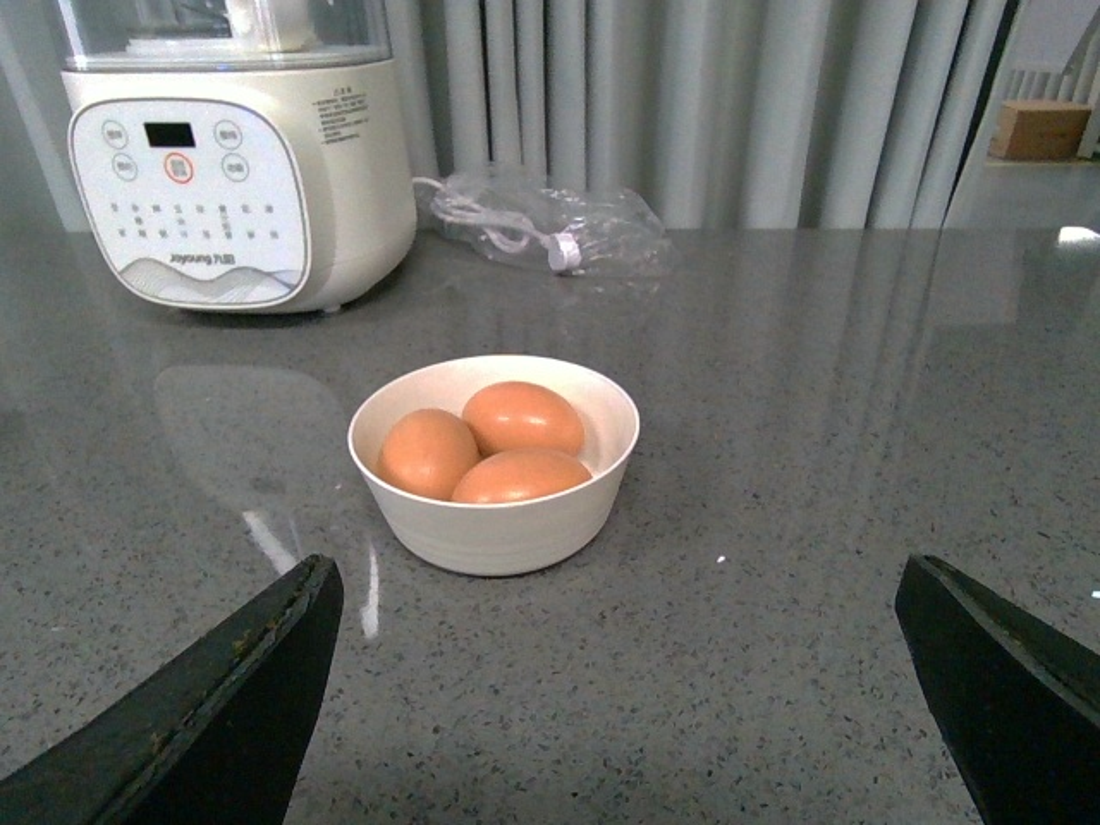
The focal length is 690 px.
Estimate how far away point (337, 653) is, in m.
0.235
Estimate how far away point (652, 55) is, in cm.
64.9
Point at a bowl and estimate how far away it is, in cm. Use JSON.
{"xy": [494, 461], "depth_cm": 26.0}
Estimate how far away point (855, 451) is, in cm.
34.0
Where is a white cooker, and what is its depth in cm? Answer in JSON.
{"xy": [232, 155], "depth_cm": 40.8}
